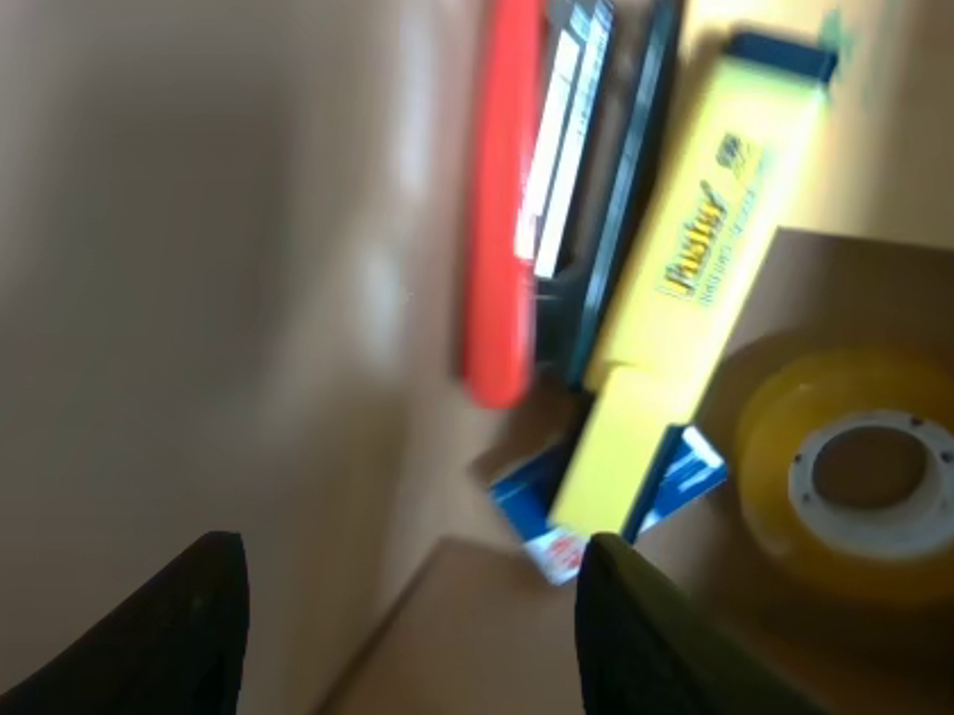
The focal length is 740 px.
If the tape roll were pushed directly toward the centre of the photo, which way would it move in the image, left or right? left
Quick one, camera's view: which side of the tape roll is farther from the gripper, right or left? right
